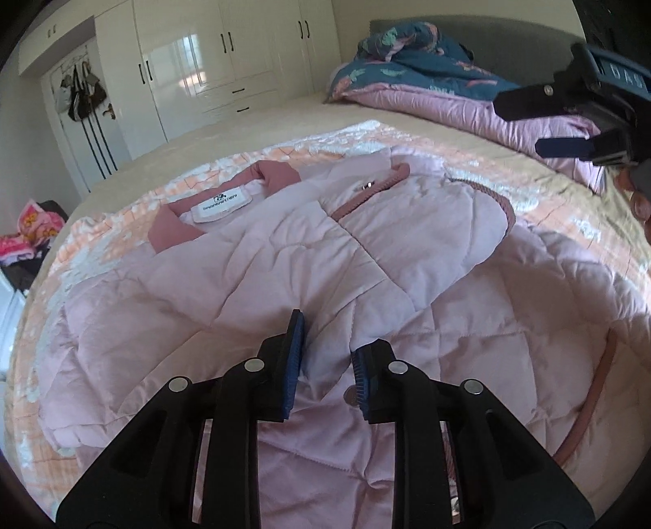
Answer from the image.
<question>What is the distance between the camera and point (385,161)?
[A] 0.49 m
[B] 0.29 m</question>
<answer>B</answer>
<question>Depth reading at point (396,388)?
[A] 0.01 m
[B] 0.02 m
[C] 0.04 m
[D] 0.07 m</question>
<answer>D</answer>
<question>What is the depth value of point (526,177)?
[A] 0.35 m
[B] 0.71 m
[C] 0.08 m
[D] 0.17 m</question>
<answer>A</answer>
